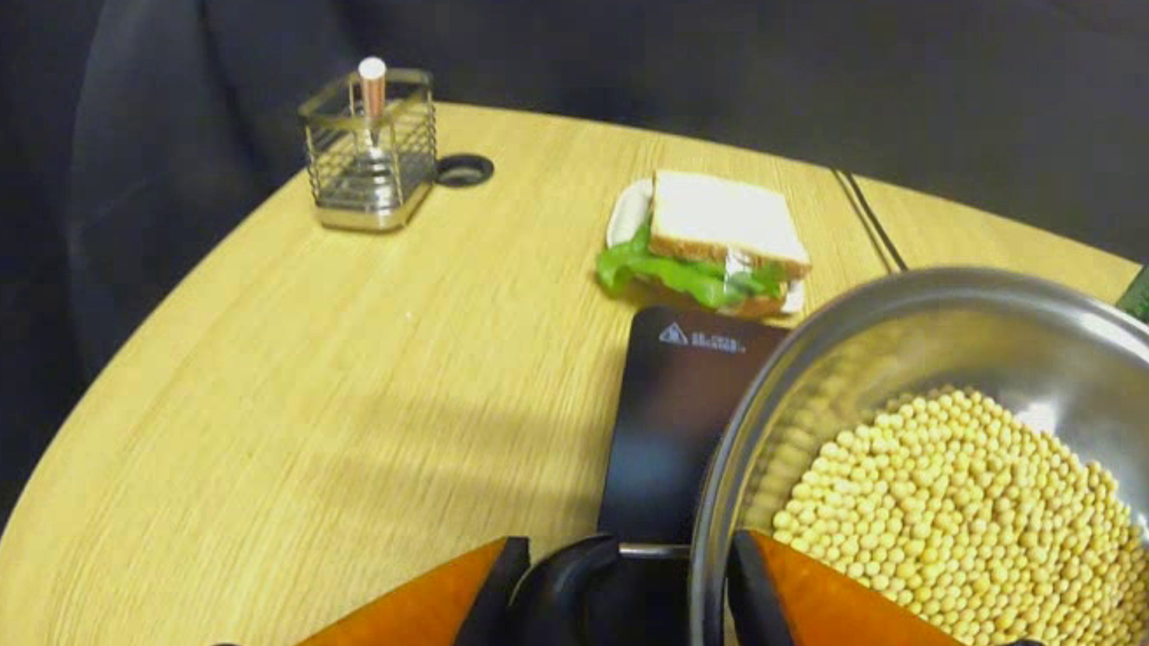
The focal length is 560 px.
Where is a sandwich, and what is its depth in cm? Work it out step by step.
Location: (714, 247)
Opposite edges: (636, 229), (808, 261)
Size in pixels = sqrt((808 - 636)^2 + (261 - 229)^2) = 175 px
True size: about 11.5 cm
Depth = focal length * true size / size in pixels = 560 * 11.5 / 175 = 36.8 cm
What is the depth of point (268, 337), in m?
0.285
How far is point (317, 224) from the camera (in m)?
0.372
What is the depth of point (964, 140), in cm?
53.2
